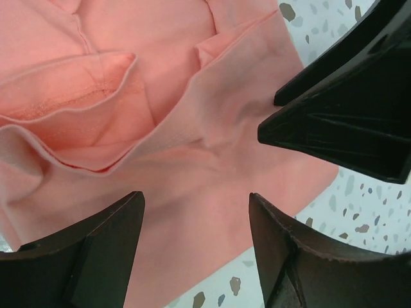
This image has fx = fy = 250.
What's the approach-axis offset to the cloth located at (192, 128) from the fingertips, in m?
approximately 0.049m

